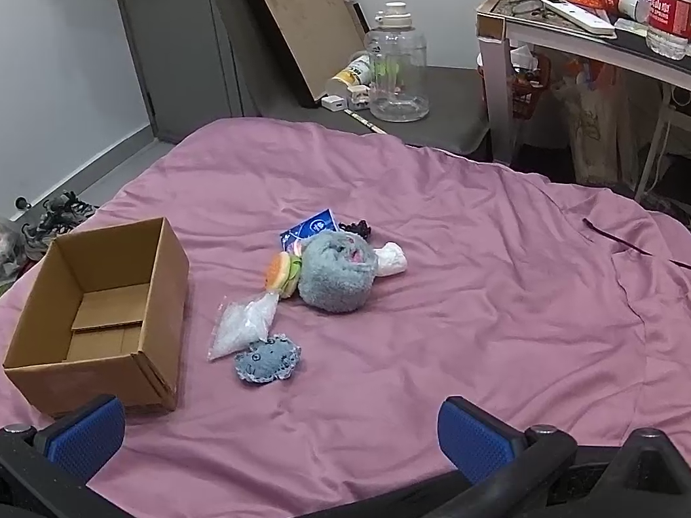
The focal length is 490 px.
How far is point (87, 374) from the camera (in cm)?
42.3
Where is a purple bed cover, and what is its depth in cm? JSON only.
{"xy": [495, 321], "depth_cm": 48.1}
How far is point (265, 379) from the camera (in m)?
0.467
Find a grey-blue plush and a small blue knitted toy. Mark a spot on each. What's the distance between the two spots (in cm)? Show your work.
Grey-blue plush: at (338, 272), depth ≈ 49.5 cm
Small blue knitted toy: at (269, 360), depth ≈ 47.5 cm
Difference in the image plane ≈ 11.1 cm
Depth difference = 49.5 − 47.5 = 2.0 cm
Distance = √(difference in the image plane² + depth difference²) = √(11.1² + 2.0²) = 11.3 cm
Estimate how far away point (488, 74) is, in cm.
70.0
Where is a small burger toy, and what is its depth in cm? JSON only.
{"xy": [282, 272], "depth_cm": 54.0}
